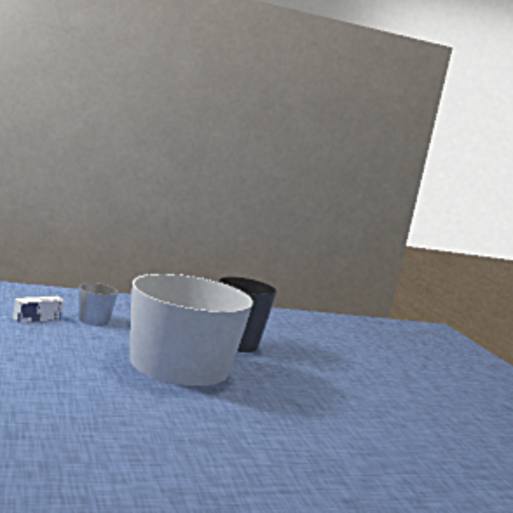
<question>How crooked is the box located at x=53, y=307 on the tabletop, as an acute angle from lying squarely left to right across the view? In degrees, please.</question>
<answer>44°</answer>
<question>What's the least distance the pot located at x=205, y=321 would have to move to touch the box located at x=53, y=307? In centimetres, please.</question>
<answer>12.5 centimetres</answer>
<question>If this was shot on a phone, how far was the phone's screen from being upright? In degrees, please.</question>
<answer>12°</answer>
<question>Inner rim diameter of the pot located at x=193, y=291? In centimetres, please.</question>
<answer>14.4 centimetres</answer>
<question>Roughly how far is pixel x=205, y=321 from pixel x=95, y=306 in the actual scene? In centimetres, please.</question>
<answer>22.3 centimetres</answer>
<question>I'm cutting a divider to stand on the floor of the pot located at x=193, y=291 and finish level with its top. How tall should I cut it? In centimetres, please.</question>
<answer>8.9 centimetres</answer>
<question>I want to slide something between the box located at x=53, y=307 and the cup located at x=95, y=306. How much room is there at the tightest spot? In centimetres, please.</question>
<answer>2.1 centimetres</answer>
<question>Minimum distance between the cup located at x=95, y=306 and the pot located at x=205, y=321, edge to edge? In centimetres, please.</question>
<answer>7.6 centimetres</answer>
